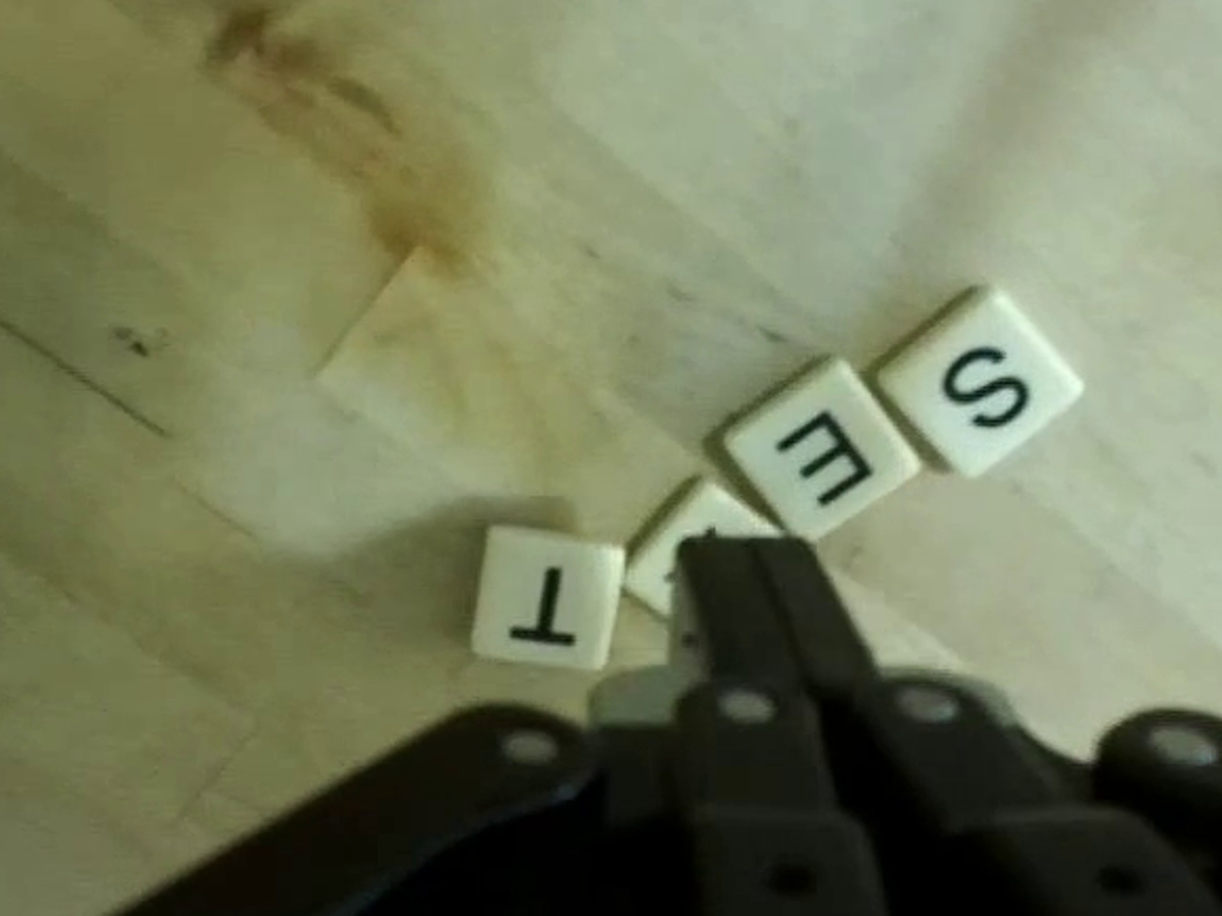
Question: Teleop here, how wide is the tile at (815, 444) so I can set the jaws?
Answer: Best guess: 19 millimetres.

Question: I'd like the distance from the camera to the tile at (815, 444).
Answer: It's 200 millimetres away.

